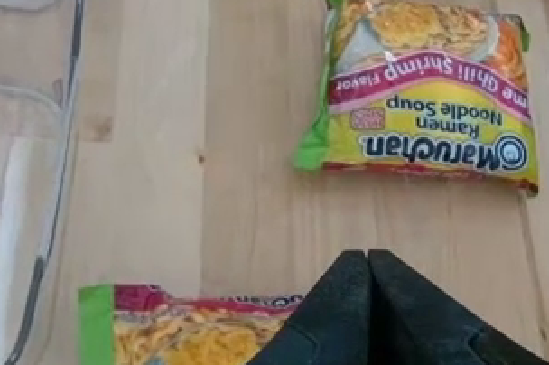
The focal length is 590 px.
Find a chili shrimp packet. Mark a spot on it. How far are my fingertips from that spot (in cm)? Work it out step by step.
Where the fingertips would meet: pixel (371, 287), depth ≈ 11.0 cm
Chili shrimp packet: pixel (423, 114), depth ≈ 31.0 cm
Ahead = object depth − fingertip depth = 31.0 − 11.0 = 20.0 cm
Right of the fingertips ≈ 4.6 cm
Down from the fingertips ≈ -5.6 cm
Distance = √(ahead² + right² + down²) = √(20.0² + 4.6² + (-5.6)²) = 21.3 cm
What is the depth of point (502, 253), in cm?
33.8
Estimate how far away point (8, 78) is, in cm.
29.0
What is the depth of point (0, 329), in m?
0.253
